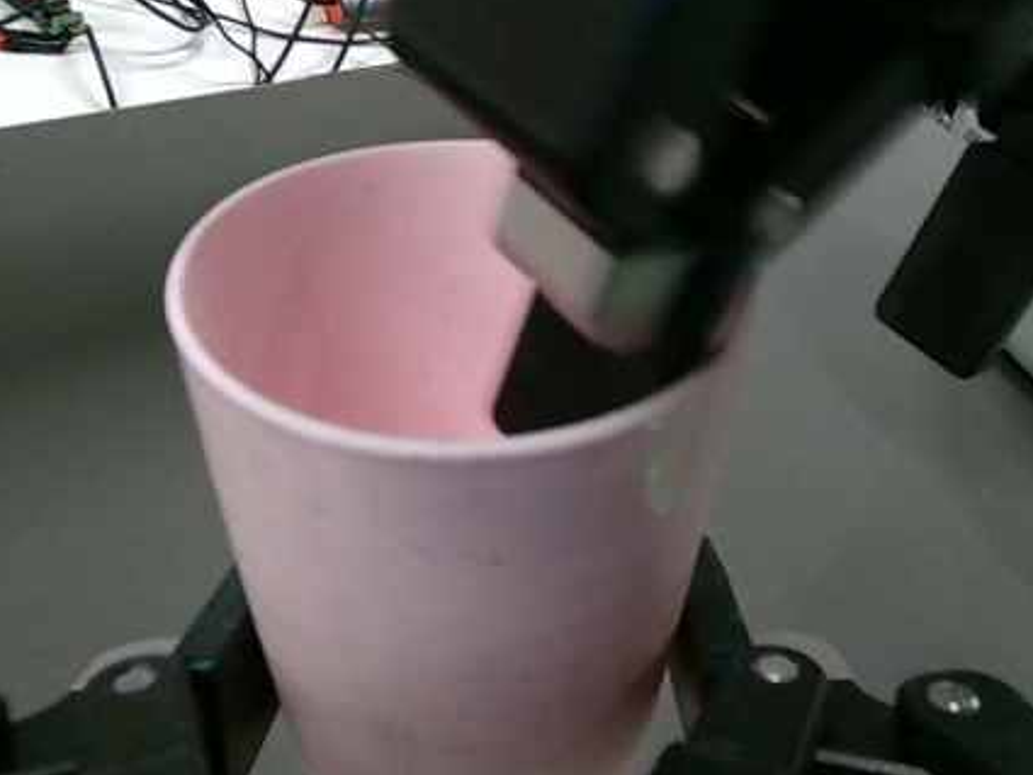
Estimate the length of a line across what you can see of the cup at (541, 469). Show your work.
True size ≈ 5.5 cm
Endpoints: (234, 554), (713, 422)
Size in pixels = sqrt((713 - 234)^2 + (554 - 422)^2) = 497 px
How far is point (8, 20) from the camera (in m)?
0.709
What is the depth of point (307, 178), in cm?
13.2
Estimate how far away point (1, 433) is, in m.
0.483
